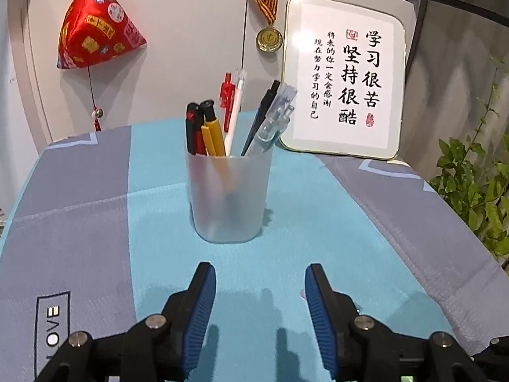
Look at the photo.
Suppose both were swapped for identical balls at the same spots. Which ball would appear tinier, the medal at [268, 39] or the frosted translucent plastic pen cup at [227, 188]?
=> the medal
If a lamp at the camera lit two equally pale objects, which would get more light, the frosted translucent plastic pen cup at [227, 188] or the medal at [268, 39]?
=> the frosted translucent plastic pen cup
